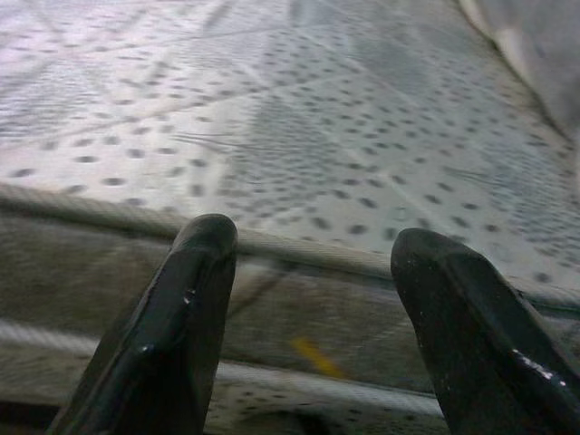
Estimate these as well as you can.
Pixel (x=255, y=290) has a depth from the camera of 16 cm.
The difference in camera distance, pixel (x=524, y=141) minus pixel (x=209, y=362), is 20 cm.
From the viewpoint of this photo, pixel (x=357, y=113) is 26 cm away.
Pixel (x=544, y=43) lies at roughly 30 cm from the camera.
